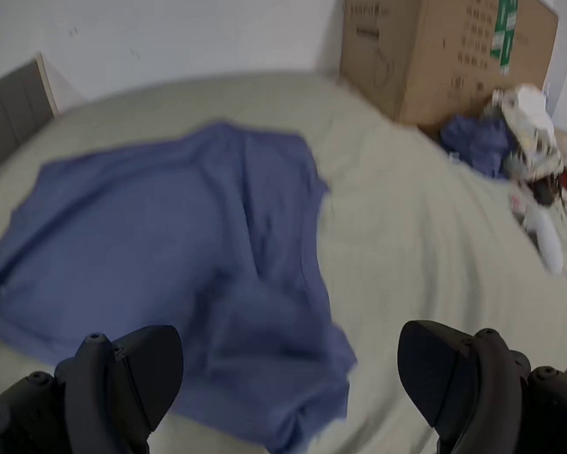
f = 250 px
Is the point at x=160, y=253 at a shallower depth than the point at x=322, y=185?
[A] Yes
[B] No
A
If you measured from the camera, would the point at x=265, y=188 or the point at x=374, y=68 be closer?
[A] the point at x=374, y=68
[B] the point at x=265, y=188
B
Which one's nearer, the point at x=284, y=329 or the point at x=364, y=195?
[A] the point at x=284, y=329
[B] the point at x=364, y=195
A
